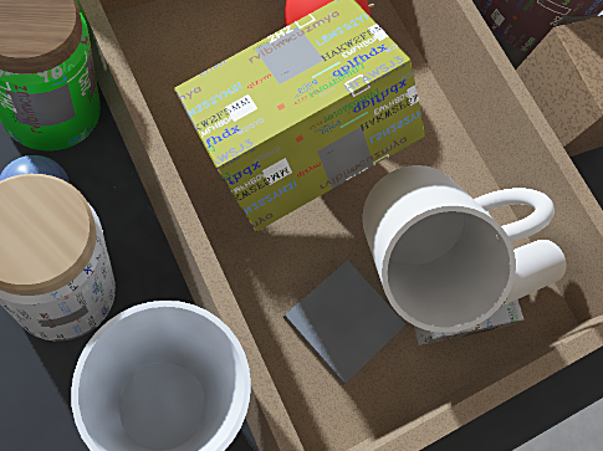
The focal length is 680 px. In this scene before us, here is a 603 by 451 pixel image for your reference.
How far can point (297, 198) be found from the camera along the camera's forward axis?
0.404m

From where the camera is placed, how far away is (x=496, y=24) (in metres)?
0.520

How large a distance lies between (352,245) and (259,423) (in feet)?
0.488

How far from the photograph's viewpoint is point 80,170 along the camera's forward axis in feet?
1.530

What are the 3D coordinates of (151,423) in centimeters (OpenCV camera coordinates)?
(-9.2, 12.0, 41.8)

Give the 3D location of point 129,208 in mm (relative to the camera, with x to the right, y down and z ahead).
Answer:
(-117, -12, 464)

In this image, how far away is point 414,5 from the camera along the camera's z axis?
533 mm

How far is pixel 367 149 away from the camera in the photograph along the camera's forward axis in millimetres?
399

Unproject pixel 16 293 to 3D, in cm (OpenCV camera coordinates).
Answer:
(-13.3, 3.2, 31.9)

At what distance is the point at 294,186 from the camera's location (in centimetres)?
39.5

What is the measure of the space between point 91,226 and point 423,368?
9.79 inches

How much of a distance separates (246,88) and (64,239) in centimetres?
13.2

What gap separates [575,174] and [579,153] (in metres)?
0.109

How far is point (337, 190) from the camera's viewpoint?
0.495 metres

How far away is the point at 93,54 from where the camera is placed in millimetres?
454

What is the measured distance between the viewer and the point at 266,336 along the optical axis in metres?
0.450

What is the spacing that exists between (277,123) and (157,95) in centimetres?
16.5
